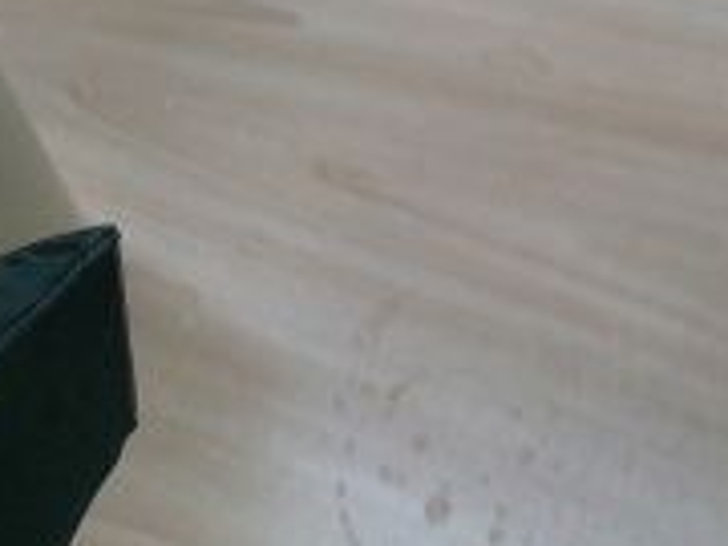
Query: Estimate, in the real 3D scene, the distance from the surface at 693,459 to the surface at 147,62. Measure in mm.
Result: 203
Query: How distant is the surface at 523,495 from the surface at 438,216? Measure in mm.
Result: 77
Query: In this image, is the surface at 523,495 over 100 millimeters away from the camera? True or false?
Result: True
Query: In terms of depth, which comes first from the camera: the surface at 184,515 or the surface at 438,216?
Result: surface at 184,515
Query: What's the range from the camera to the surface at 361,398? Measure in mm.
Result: 211
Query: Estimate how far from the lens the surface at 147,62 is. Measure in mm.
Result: 287
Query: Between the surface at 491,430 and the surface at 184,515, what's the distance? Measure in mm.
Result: 71
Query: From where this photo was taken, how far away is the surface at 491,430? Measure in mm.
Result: 200
